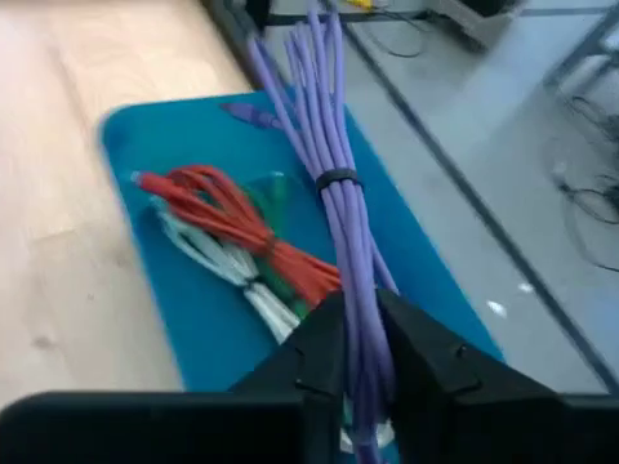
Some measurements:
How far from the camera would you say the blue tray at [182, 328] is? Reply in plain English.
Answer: Its depth is about 21.1 cm.
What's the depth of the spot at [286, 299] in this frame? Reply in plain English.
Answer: Estimated at 22.9 cm.
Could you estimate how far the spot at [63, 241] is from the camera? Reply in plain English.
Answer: The depth is 21.8 cm.
